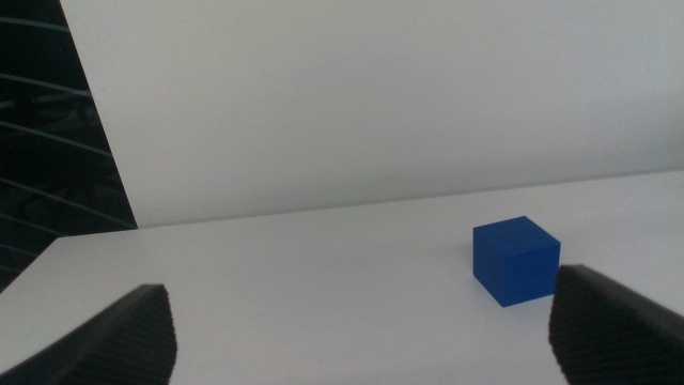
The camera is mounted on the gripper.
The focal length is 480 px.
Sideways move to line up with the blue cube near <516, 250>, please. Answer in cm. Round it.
right: 14
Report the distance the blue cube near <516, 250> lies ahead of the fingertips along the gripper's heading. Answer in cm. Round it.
24
